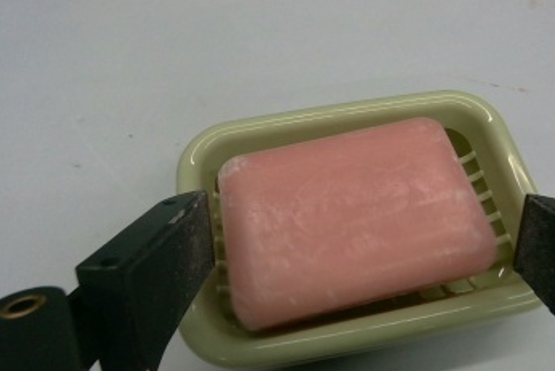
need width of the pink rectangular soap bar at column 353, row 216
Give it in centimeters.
around 5.1 centimeters
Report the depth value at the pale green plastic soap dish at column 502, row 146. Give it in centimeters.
around 12.5 centimeters
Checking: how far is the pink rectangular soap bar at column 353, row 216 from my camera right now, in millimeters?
around 100 millimeters
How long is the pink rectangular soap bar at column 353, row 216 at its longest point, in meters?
around 0.075 meters
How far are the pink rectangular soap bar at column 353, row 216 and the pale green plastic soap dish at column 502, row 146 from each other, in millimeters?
around 66 millimeters
